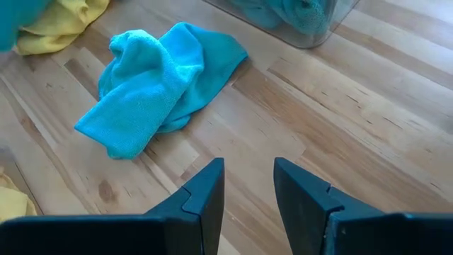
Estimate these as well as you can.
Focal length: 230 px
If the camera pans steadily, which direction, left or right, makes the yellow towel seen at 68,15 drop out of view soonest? right
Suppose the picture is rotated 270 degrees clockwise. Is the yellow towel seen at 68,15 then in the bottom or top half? bottom
